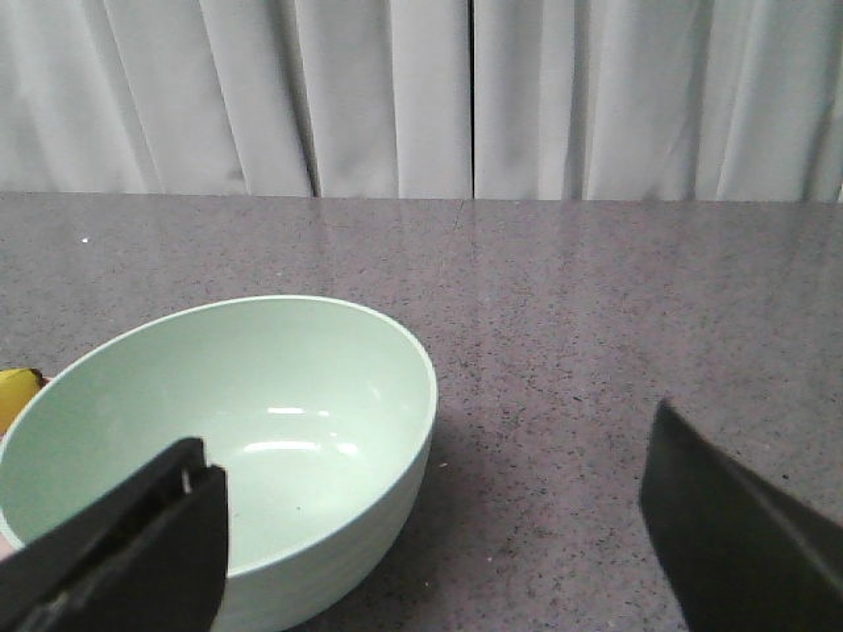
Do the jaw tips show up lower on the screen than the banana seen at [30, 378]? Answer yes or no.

yes

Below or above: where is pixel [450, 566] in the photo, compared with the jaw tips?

below

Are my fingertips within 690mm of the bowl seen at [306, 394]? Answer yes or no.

yes

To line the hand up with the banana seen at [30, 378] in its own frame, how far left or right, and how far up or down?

261mm to the left, then 130mm down

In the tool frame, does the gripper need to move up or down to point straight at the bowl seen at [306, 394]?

down

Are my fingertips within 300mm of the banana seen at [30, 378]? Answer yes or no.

no

